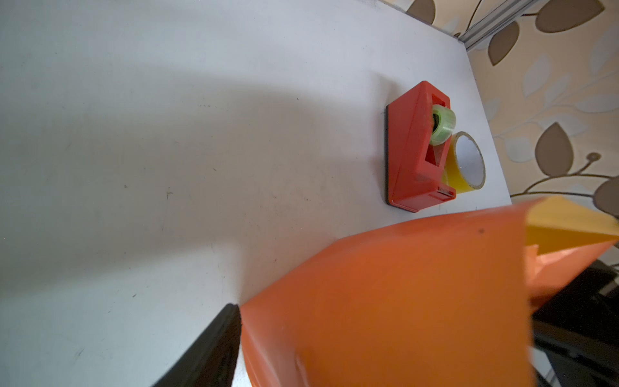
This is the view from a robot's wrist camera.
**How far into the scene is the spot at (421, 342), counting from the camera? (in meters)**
Approx. 0.070 meters.

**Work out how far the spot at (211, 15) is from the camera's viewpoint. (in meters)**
Approx. 0.232 meters.

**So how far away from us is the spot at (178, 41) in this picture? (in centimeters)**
Approx. 20.9 centimeters.

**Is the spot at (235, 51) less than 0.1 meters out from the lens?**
No.

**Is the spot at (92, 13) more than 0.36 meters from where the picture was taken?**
No.

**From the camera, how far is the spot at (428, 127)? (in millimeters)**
Approx. 270 millimeters.

